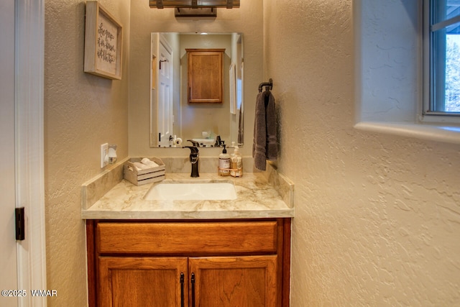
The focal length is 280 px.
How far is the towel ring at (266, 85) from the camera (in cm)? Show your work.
Edges: (258, 87), (273, 83)
Real size: about 8.6 cm
Apparent size = sqrt((273 - 258)^2 + (87 - 83)^2) = 16 px
Distance from the camera = focal length * real size / apparent size = 280 * 8.6 / 16 = 150.5 cm
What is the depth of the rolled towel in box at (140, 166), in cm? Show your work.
Edges: (133, 162), (148, 168)
Real size: about 10.2 cm
Apparent size = sqrt((148 - 133)^2 + (168 - 162)^2) = 16 px
Distance from the camera = focal length * real size / apparent size = 280 * 10.2 / 16 = 178.5 cm
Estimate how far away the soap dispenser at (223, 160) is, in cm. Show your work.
Edges: (225, 144), (223, 176)
Real size: about 20.7 cm
Apparent size = sqrt((225 - 223)^2 + (176 - 144)^2) = 32 px
Distance from the camera = focal length * real size / apparent size = 280 * 20.7 / 32 = 181.1 cm
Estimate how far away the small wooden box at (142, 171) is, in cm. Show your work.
Edges: (123, 174), (165, 167)
Real size: about 25.6 cm
Apparent size = sqrt((165 - 123)^2 + (174 - 167)^2) = 43 px
Distance from the camera = focal length * real size / apparent size = 280 * 25.6 / 43 = 166.7 cm
